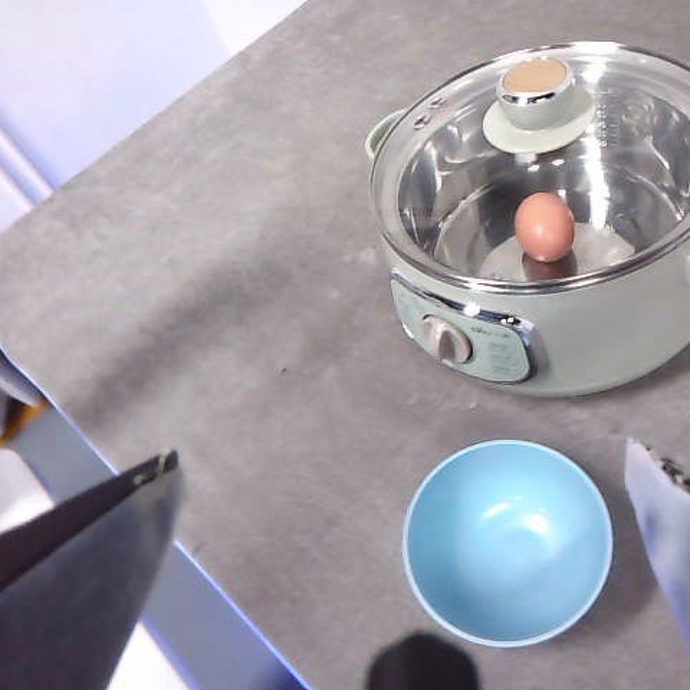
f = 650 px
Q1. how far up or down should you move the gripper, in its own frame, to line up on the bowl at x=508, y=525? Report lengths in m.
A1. 0.190 m down

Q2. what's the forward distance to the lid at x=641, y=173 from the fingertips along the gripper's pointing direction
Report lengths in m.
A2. roughly 0.384 m

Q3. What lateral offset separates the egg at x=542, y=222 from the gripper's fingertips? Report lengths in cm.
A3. 9.4 cm right

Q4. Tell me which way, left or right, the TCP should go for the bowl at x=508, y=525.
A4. right

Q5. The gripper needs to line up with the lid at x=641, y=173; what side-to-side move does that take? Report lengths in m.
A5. 0.172 m right

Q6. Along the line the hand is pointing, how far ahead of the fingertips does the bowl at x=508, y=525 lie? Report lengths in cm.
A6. roughly 23.4 cm

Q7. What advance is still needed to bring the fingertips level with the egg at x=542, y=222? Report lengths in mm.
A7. roughly 349 mm

